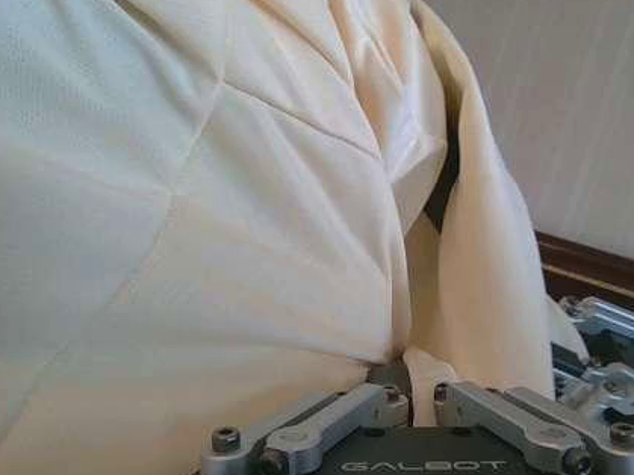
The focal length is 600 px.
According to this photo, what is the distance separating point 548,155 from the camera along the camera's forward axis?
1.728 m

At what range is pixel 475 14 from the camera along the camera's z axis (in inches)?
73.48

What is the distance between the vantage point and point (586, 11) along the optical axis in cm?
169.6

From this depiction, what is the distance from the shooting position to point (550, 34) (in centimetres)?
174.4

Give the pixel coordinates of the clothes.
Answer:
(191, 173)

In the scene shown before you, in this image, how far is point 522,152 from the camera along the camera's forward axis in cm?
176.6

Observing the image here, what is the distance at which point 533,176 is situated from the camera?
1.746m

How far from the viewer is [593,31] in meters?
1.678

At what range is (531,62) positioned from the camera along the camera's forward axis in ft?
5.790
